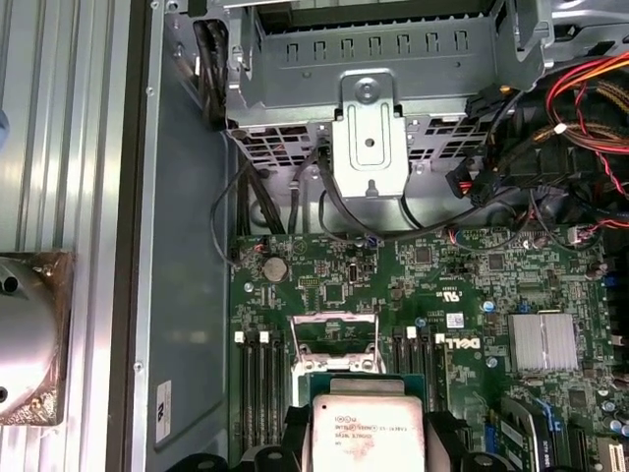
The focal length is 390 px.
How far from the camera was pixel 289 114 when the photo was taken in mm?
257

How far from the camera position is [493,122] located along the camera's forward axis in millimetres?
242

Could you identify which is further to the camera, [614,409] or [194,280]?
[614,409]

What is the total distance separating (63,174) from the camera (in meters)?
0.336

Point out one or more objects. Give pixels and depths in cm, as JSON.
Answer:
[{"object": "cpu cover", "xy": [337, 339], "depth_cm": 31.7}]

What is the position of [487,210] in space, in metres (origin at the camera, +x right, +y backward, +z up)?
(0.146, -0.326, 0.026)

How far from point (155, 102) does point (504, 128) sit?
0.211 metres

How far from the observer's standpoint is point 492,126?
243mm

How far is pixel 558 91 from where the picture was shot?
0.230 metres

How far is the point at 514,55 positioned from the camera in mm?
228

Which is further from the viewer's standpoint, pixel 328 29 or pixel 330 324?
pixel 330 324

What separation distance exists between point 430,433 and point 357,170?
16.2 centimetres

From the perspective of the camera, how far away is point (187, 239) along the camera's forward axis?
0.250 metres

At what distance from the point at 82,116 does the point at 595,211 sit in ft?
1.388

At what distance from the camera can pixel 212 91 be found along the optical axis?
0.259m

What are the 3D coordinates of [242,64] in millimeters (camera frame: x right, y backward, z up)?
(-44, -233, 106)

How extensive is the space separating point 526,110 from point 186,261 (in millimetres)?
236

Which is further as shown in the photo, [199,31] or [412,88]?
[412,88]
